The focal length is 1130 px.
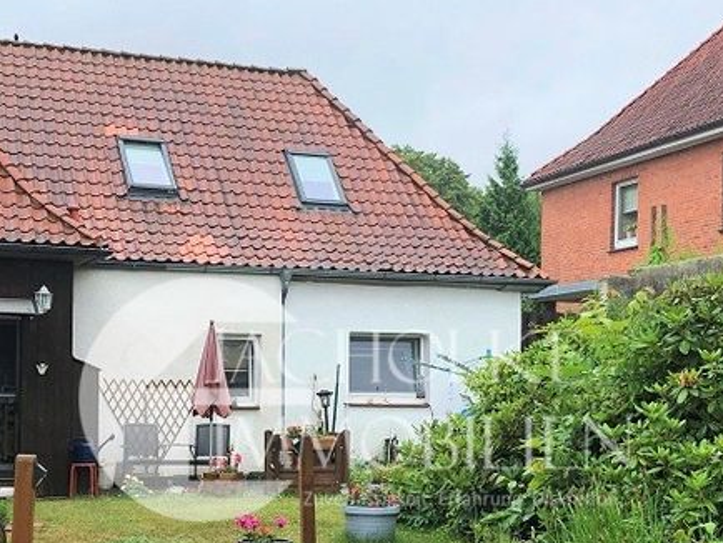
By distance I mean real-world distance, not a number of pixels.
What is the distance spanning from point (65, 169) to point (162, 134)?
1.83 meters

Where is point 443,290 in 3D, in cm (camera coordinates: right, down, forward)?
(122, 30, 1686)

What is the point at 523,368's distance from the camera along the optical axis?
30.0ft

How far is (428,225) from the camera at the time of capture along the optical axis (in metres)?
17.7

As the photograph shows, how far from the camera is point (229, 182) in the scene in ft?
56.2

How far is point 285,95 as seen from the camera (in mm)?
19469

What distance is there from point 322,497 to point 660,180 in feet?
36.9

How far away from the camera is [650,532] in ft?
18.7

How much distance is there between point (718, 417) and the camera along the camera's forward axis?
6.65 m

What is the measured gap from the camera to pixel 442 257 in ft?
55.9

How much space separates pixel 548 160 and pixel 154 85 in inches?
411

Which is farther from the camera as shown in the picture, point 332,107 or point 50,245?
point 332,107

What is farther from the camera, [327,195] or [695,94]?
[695,94]

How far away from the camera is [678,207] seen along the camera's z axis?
70.7 ft

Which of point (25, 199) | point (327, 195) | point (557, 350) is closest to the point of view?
point (557, 350)

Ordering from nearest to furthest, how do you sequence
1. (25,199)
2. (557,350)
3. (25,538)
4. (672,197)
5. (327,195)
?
(25,538) → (557,350) → (25,199) → (327,195) → (672,197)

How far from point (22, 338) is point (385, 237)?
5.70 metres

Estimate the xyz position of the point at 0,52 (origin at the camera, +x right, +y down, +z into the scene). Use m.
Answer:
(-5.56, -3.34, 17.94)

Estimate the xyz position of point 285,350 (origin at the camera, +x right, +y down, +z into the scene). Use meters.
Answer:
(-1.07, 1.12, 15.94)

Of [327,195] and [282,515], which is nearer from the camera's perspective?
[282,515]

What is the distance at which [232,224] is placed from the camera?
16.4m

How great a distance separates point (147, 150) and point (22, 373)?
4.65 meters

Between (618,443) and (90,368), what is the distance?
925cm
